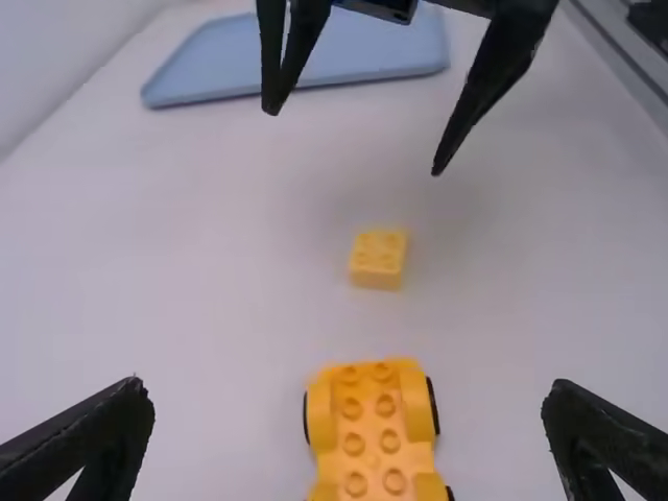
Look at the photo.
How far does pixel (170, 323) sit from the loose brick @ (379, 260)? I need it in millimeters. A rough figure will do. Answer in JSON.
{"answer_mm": 142}
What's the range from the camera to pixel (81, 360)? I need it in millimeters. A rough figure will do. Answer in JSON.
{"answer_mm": 257}
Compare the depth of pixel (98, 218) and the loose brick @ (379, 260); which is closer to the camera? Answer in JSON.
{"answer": "loose brick @ (379, 260)"}
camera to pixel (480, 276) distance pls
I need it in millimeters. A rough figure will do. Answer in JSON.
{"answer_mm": 253}
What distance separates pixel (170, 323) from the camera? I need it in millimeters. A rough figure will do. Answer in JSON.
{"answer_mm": 266}
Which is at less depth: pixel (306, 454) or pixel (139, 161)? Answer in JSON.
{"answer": "pixel (306, 454)"}
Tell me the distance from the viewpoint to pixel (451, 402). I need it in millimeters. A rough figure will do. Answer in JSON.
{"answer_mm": 204}
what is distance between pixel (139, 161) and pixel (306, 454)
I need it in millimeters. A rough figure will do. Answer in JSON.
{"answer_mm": 347}
